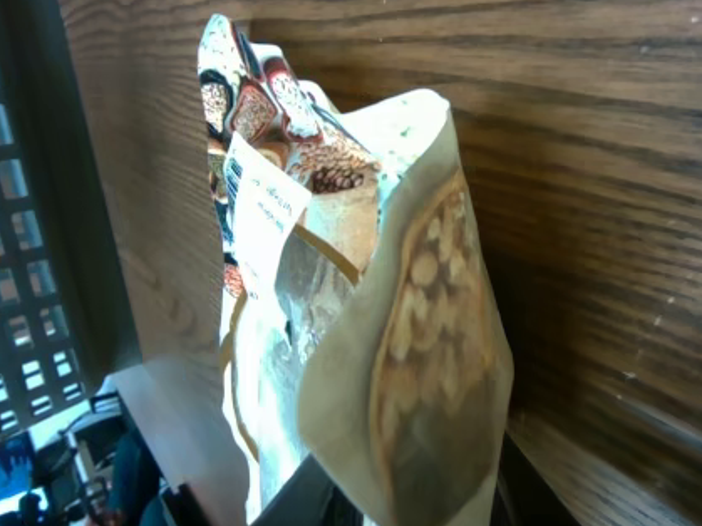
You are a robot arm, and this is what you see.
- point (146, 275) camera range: 0.367 metres
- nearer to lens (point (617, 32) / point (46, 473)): Point (617, 32)
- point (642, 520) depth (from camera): 0.087 metres
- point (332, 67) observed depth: 0.131 metres
